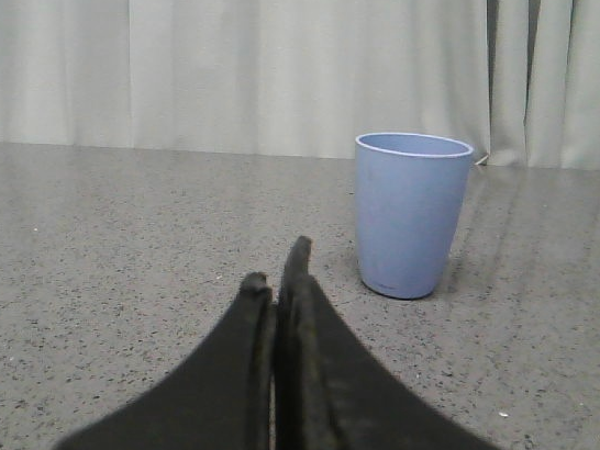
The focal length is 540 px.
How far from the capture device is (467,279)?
16.64 inches

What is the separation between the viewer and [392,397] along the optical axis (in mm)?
75

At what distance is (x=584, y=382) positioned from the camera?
0.304 metres

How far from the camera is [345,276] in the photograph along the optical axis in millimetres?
416

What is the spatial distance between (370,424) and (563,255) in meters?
0.467

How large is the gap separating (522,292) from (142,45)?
582mm

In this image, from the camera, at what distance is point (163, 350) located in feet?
1.007

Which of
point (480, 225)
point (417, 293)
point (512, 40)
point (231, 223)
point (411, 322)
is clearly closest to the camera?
point (411, 322)

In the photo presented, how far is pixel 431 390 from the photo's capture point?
0.949 ft

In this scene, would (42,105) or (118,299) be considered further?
(42,105)

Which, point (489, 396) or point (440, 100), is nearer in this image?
point (489, 396)

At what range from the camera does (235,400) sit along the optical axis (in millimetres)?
70

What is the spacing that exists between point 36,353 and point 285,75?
1.809ft

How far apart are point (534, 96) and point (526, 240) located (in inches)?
13.92

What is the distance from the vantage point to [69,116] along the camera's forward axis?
0.765 m

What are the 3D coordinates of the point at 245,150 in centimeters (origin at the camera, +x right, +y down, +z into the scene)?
(-8.1, -11.0, 79.4)

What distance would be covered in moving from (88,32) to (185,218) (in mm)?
377

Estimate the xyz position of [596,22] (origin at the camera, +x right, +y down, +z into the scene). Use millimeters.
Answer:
(407, -279, 742)

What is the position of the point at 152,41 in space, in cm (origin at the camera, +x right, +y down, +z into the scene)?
(-20.4, -25.4, 72.8)

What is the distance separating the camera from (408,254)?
0.364 m

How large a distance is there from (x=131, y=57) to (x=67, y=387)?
57.2 centimetres

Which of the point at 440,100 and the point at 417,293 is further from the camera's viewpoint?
the point at 440,100

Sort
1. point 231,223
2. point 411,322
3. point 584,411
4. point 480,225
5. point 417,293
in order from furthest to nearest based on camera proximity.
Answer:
point 480,225 → point 231,223 → point 417,293 → point 411,322 → point 584,411
